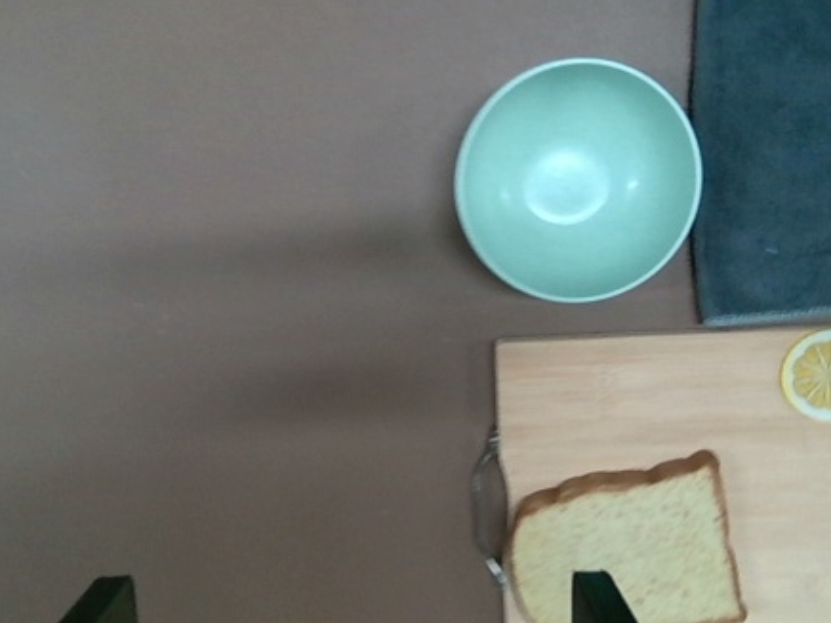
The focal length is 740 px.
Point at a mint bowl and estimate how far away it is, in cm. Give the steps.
Pixel: (580, 159)
Endpoints: (454, 180), (700, 180)
Size in the image = 700 - 454 = 246 px
Actual size: about 13.4 cm
Depth = focal length * actual size / size in the image = 740 * 13.4 / 246 = 40.3 cm
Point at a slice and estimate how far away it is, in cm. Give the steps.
Pixel: (652, 526)
Endpoints: (510, 576), (727, 535)
Size in the image = sqrt((727 - 510)^2 + (576 - 535)^2) = 221 px
Actual size: about 14.1 cm
Depth = focal length * actual size / size in the image = 740 * 14.1 / 221 = 47.2 cm
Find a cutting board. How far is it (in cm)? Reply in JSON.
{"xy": [631, 399], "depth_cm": 47.0}
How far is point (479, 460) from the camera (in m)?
0.50
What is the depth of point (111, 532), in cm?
53.6
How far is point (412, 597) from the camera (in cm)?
52.4
